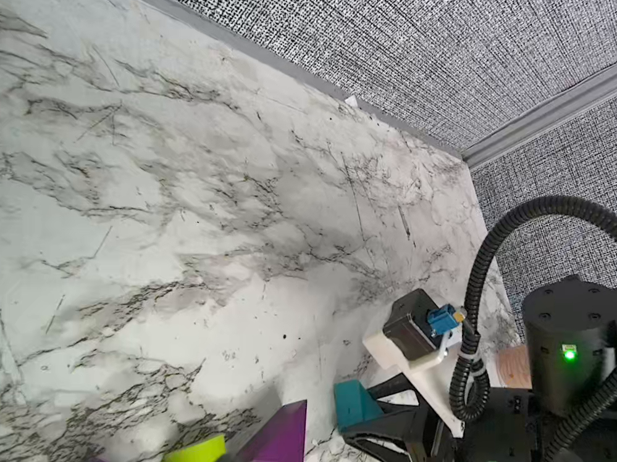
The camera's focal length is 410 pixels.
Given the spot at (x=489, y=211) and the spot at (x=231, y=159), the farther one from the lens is the spot at (x=489, y=211).
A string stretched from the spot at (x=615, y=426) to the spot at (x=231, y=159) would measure 32.5 centimetres.
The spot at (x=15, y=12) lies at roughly 29.2 centimetres from the camera.
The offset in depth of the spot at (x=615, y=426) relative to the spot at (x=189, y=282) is -10.2 centimetres.
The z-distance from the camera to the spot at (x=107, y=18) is 33.4 centimetres.
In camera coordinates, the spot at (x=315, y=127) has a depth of 46.4 centimetres.
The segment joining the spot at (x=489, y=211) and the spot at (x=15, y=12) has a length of 70.3 centimetres.
